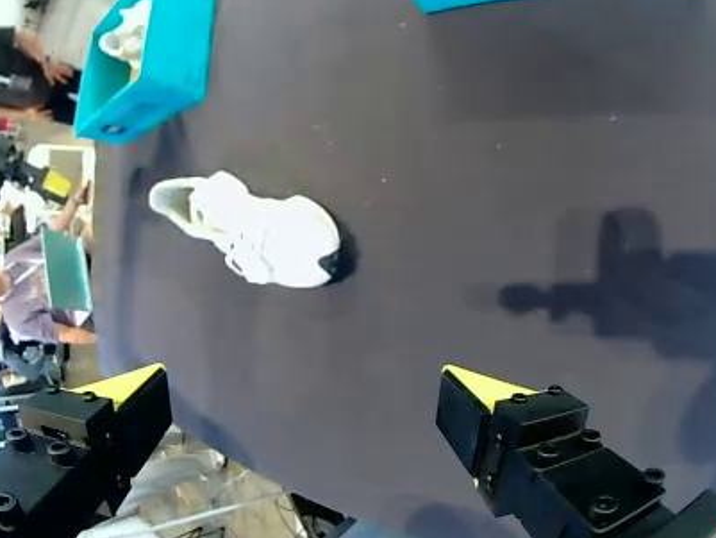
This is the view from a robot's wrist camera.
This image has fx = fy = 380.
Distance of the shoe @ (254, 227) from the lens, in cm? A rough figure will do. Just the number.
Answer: 40
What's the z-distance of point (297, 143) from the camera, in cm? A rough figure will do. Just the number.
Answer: 47
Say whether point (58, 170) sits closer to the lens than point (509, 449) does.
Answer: No.
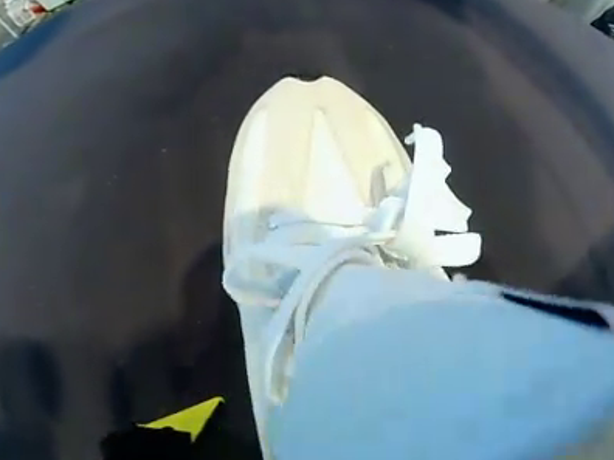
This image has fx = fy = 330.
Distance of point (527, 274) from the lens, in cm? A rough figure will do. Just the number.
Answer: 19
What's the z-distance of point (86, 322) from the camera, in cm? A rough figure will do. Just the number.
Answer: 17
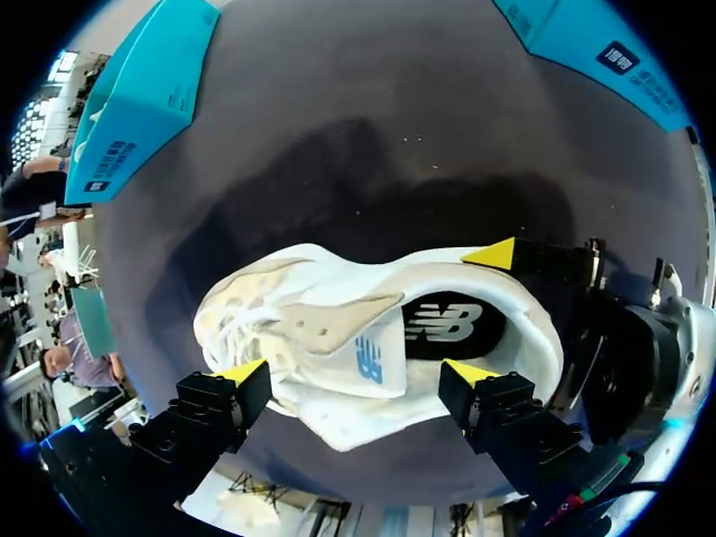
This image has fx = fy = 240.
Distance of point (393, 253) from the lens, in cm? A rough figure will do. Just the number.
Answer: 19
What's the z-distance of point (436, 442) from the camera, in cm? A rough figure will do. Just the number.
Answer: 22
